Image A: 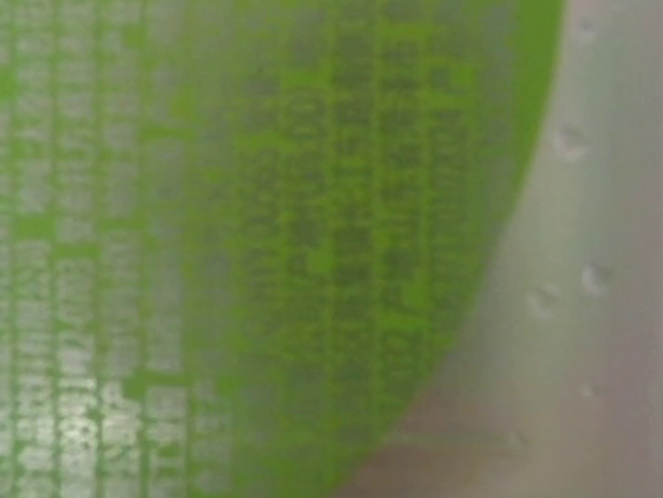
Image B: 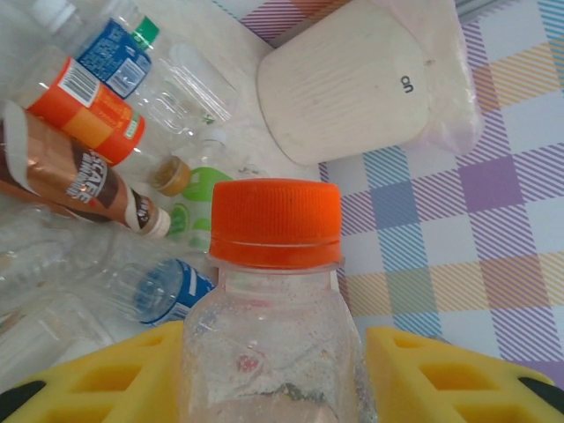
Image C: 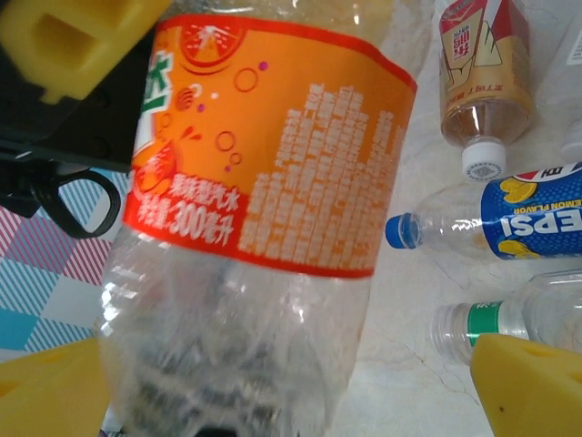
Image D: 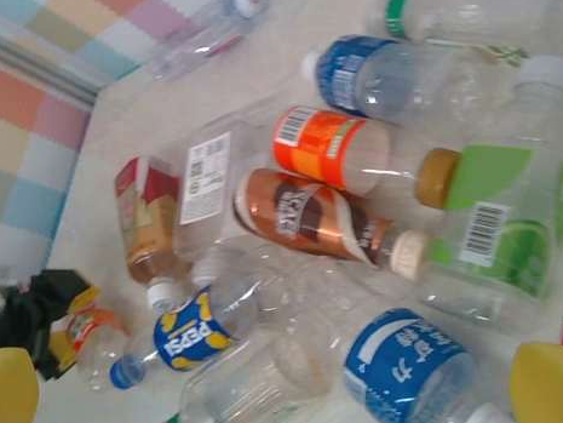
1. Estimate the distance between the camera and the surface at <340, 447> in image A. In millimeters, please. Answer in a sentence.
Relative to the camera, the surface at <340, 447> in image A sits at a depth of 48 millimeters.
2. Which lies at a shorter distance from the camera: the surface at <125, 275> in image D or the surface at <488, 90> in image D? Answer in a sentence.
Between the surface at <125, 275> in image D and the surface at <488, 90> in image D, the one that comes first in depth is the surface at <488, 90> in image D.
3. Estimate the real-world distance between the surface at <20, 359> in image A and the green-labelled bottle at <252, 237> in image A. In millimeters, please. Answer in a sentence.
The vector from the surface at <20, 359> in image A to the green-labelled bottle at <252, 237> in image A has a length of 18 millimeters.
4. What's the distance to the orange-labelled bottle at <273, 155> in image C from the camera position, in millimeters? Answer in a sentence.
The estimated depth of the orange-labelled bottle at <273, 155> in image C from the camera is 61 millimeters.
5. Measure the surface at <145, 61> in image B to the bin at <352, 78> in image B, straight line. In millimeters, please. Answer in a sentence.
As the crow flies, the surface at <145, 61> in image B to the bin at <352, 78> in image B is 297 millimeters.
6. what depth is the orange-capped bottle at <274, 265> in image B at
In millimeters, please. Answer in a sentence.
Along the camera's viewing axis, the orange-capped bottle at <274, 265> in image B is 79 millimeters out.
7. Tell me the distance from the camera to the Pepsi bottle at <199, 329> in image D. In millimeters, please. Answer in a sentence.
The depth at the Pepsi bottle at <199, 329> in image D is 386 millimeters.
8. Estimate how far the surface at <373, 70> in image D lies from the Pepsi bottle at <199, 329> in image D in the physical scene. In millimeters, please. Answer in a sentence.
The Pepsi bottle at <199, 329> in image D and the surface at <373, 70> in image D sit about 241 millimeters from each other.
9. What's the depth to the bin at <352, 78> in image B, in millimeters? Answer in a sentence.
Looking through the camera, the bin at <352, 78> in image B is about 494 millimeters away.
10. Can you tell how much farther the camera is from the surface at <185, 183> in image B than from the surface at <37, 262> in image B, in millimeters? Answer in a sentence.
Depth-wise, the surface at <185, 183> in image B exceeds the surface at <37, 262> in image B by 141 millimeters.
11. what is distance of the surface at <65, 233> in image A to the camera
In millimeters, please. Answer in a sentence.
The depth at the surface at <65, 233> in image A is 47 millimeters.
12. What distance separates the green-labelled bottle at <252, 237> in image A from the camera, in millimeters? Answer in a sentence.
The green-labelled bottle at <252, 237> in image A lies at roughly 47 millimeters from the camera.
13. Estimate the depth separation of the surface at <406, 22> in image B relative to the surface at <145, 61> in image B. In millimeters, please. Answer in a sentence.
The front-to-back separation from the surface at <145, 61> in image B back to the surface at <406, 22> in image B is 121 millimeters.
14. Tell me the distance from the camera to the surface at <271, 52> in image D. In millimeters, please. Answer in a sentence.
Relative to the camera, the surface at <271, 52> in image D sits at a depth of 538 millimeters.
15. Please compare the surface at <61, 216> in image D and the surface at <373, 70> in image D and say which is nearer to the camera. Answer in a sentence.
Of the surface at <61, 216> in image D and the surface at <373, 70> in image D, the camera is closer to the surface at <373, 70> in image D.
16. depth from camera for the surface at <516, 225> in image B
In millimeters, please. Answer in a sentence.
The depth at the surface at <516, 225> in image B is 594 millimeters.
